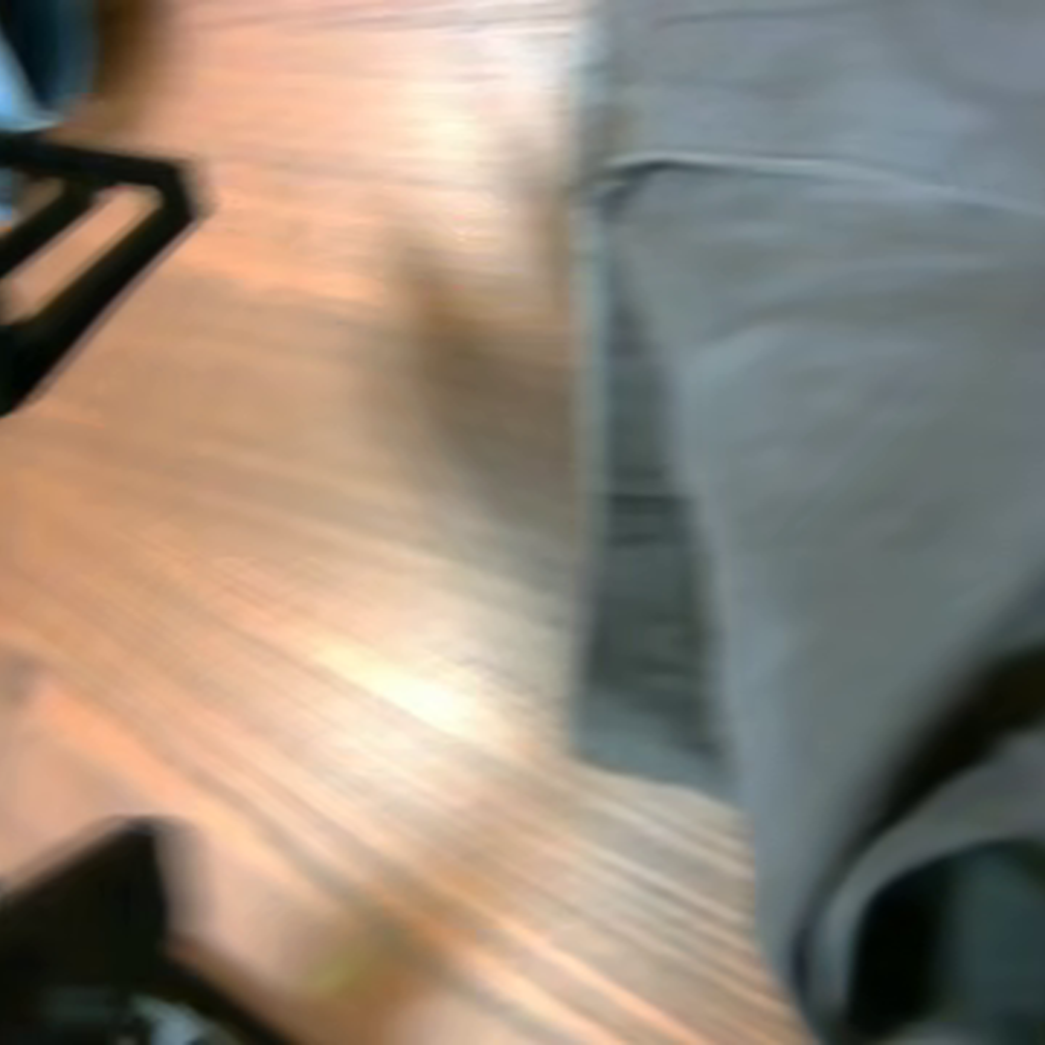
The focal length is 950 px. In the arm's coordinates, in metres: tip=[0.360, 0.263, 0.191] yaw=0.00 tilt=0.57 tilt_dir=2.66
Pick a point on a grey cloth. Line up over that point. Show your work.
Grey cloth: at (1043, 256)
Where the gripper would land: (914, 541)
Offset right in the picture: about 0.027 m
Offset up in the picture: about 0.076 m
Picture right, in the arm's axes = (cos(yaw), sin(yaw)) = (cos(0.00), sin(0.00)) = (1.000, 0.000)
Picture up, in the arm's axes = (-sin(yaw), cos(yaw)) = (0.000, 1.000)
Move = offset right * picture right + offset up * picture up = 0.027 * (1.000, 0.000) + 0.076 * (0.000, 1.000) = (0.027, 0.076) m
Goal = tip + move = (0.360, 0.263) + (0.027, 0.076) = (0.387, 0.339) m
Length of the move = sqrt(0.027^2 + 0.076^2) = 0.081 m
Lined up already (within 0.02 m)? 0.081 >= 0.02, so no
